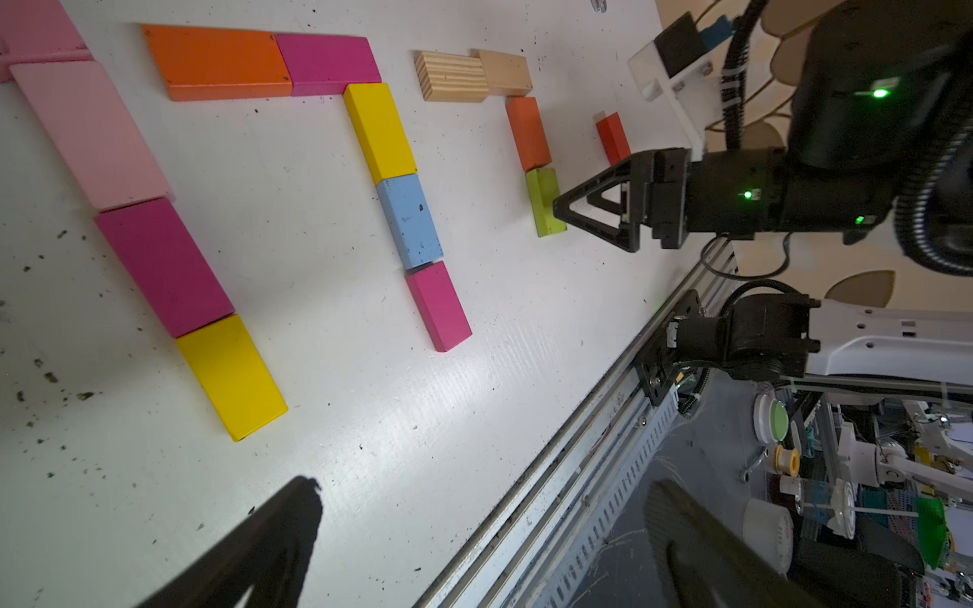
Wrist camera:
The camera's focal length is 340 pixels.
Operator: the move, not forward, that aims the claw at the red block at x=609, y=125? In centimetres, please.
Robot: 15.0 centimeters to the right; 8.2 centimeters up.
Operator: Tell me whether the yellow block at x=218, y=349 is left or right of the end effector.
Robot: Left.
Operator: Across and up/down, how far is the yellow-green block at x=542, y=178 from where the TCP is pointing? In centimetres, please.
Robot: 5.7 centimeters to the right; 4.0 centimeters up.
